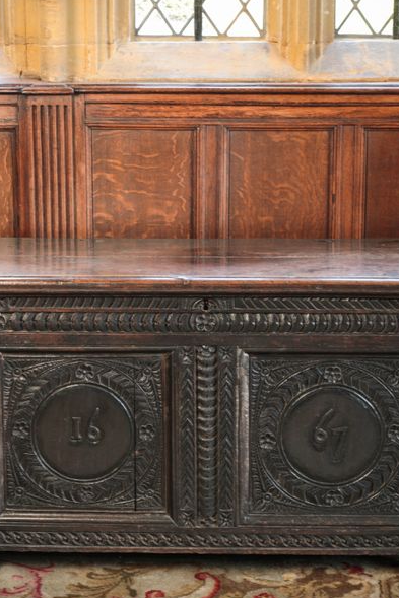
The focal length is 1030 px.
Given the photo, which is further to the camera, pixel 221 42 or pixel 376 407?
pixel 221 42

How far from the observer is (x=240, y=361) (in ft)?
10.4

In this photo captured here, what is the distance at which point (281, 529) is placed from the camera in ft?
10.7

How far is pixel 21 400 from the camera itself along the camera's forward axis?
320 centimetres

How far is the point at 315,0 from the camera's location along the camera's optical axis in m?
3.79

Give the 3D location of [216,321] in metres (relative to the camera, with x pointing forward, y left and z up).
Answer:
(3.14, -0.05, -0.07)

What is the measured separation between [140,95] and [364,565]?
5.95 ft

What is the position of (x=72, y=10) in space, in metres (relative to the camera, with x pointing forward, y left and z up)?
(3.76, 0.47, 1.06)

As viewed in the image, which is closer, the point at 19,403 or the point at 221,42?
the point at 19,403

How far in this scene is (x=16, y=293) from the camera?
3.11 m

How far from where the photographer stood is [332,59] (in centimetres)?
385

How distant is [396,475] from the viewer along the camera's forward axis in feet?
10.6

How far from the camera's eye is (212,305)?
3.13 metres

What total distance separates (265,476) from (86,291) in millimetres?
800

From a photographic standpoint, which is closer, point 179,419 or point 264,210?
point 179,419

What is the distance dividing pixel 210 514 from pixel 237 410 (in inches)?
13.4

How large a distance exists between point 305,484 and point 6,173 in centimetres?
161

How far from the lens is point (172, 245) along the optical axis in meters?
3.64

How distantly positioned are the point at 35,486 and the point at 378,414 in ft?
3.56

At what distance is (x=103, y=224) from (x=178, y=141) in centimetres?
42

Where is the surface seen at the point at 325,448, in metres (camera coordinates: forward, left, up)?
(3.21, -0.39, -0.46)
